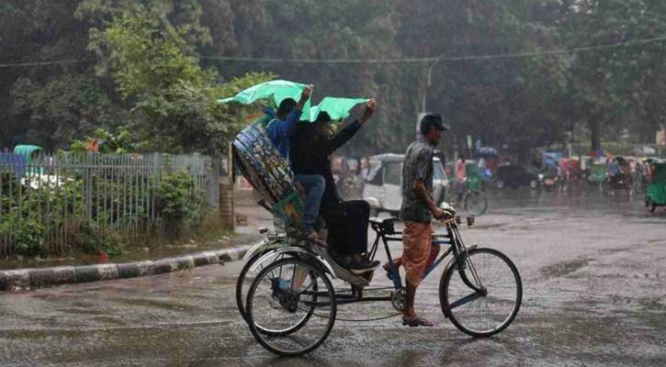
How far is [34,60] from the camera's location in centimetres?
3603

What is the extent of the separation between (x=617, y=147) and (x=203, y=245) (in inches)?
2571

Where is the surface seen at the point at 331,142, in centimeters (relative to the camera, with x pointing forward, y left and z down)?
(719, 1, -33)

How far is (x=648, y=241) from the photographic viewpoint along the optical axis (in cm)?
1603

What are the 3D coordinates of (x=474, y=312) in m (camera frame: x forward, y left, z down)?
(7.40, -1.17, 1.06)

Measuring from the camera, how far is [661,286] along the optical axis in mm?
10242

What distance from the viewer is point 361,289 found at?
7.16 meters

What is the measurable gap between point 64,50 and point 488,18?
22684 millimetres

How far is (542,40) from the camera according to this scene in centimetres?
4809

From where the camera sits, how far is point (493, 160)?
51344 mm

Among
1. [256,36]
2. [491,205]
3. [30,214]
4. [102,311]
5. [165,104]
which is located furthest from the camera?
[256,36]

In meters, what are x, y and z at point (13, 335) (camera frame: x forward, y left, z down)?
(7.16, 2.55, 1.21)

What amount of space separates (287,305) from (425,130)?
1.76 meters

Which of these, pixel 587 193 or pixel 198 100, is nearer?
pixel 198 100

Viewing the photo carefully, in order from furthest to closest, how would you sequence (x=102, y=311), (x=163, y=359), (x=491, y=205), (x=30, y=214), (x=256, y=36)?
(x=256, y=36), (x=491, y=205), (x=30, y=214), (x=102, y=311), (x=163, y=359)

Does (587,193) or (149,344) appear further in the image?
(587,193)

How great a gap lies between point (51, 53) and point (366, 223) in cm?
3088

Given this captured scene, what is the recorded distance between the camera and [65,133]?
3453 centimetres

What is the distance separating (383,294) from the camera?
728cm

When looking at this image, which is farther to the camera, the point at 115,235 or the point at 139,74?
the point at 139,74

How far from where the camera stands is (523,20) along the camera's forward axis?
49156mm

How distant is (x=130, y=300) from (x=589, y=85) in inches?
1634

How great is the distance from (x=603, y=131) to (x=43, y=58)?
5427 cm
